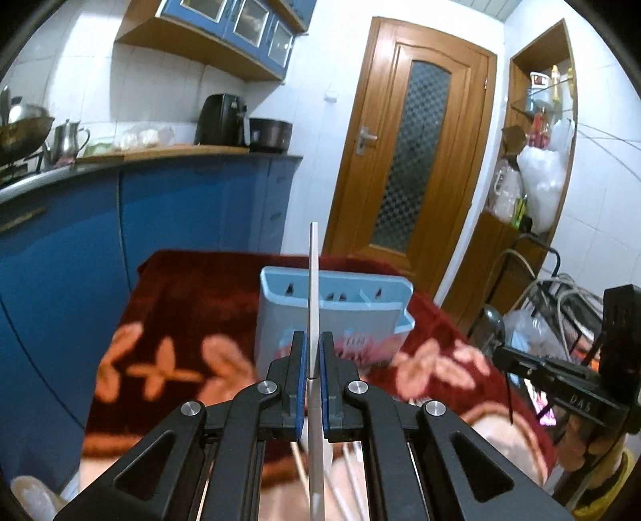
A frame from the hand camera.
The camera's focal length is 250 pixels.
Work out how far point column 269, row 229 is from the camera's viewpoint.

Roughly 1457 mm

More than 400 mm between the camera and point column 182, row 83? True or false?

True

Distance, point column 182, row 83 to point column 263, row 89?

Roughly 631 mm

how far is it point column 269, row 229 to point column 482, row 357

Roughly 1315 mm

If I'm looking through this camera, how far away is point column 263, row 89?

Roughly 1318 mm

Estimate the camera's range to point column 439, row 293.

Roughly 1578 mm

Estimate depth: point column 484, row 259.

Roughly 1053 mm

